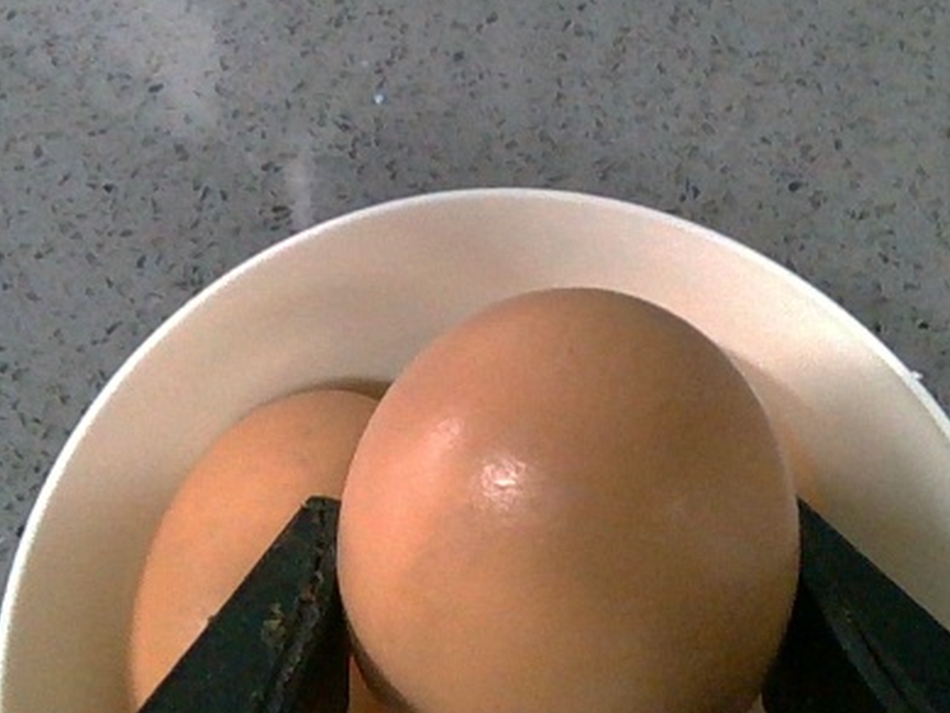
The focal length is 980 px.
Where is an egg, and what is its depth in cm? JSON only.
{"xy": [570, 531], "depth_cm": 7.4}
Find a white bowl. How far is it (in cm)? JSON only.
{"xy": [340, 304], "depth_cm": 13.5}
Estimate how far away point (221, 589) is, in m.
0.115
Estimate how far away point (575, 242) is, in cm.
13.4
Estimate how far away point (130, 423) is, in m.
0.124
